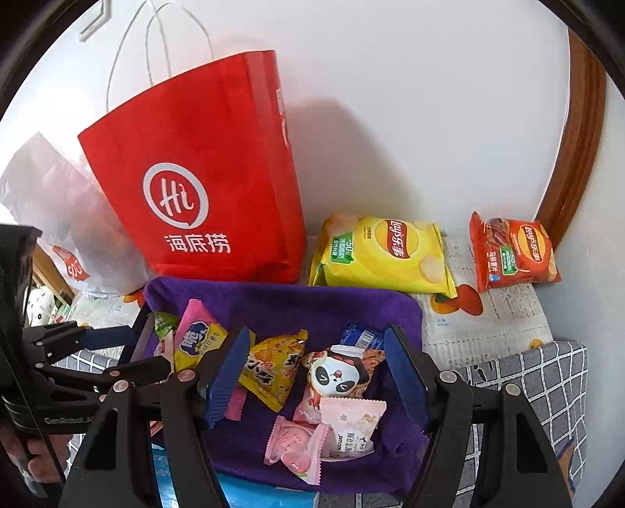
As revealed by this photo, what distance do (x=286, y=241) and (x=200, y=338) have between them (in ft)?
0.43

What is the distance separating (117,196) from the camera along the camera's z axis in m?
0.20

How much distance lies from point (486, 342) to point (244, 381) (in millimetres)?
281

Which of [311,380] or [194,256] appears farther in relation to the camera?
[194,256]

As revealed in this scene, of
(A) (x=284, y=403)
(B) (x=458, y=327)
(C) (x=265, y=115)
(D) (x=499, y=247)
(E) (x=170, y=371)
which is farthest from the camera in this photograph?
(D) (x=499, y=247)

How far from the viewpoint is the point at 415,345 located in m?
0.22

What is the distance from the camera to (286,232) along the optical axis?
9.64 inches

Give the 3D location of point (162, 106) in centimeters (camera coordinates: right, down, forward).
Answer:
(-12.7, -13.1, 13.4)

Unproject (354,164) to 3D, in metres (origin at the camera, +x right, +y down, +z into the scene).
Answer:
(0.051, -0.140, 0.311)

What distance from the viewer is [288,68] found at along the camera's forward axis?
21.8 centimetres

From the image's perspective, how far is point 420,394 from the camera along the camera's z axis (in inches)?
2.74

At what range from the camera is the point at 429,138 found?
27.1 cm

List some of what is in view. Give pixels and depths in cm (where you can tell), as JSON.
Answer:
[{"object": "yellow packet", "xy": [274, 367], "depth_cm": 19.7}, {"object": "purple cloth-lined basket", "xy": [293, 304], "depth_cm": 27.8}, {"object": "white plastic bag", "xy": [58, 219]}, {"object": "panda packet", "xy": [336, 375], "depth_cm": 18.1}, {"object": "red paper bag", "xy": [195, 187], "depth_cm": 19.9}]

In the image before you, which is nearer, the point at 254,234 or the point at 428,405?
the point at 428,405

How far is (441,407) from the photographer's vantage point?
62mm

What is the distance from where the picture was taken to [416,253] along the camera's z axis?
289mm

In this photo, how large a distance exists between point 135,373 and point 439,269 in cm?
32.8

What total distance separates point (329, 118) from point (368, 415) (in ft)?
1.06
